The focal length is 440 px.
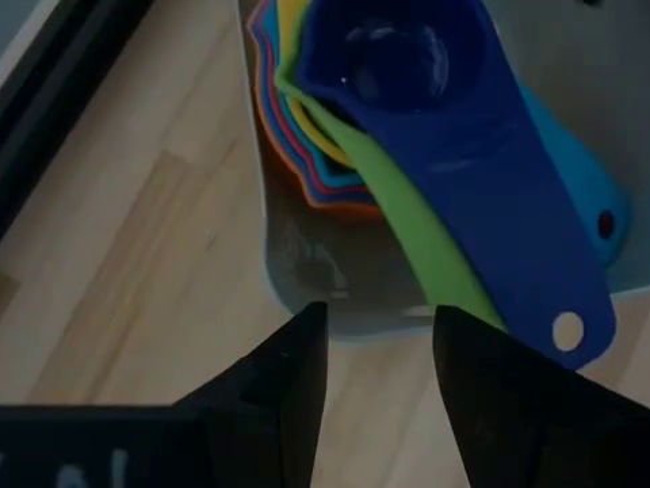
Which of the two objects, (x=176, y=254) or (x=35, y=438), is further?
(x=176, y=254)

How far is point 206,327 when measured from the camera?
0.191m

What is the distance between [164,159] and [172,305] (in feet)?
0.212

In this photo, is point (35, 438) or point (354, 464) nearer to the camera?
point (35, 438)

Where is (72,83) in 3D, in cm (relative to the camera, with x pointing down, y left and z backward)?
(-6.9, 10.8, -19.4)

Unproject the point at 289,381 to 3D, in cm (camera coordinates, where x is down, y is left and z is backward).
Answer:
(2.0, 0.5, -6.5)

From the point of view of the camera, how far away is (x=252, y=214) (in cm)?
19.8

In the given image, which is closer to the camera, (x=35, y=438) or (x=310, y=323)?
(x=35, y=438)

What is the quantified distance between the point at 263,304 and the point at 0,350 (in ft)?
0.356

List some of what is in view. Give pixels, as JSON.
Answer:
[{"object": "dark blue cup", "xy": [427, 82]}, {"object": "green handle", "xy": [413, 232]}]

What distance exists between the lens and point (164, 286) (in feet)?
0.630

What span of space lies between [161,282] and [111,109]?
8.1cm

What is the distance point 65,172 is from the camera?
19.5 centimetres

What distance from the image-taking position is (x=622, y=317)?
201 mm

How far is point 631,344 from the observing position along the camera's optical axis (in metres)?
0.200

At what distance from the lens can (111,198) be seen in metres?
0.195

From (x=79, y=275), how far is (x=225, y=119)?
92mm

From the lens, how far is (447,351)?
0.298 feet
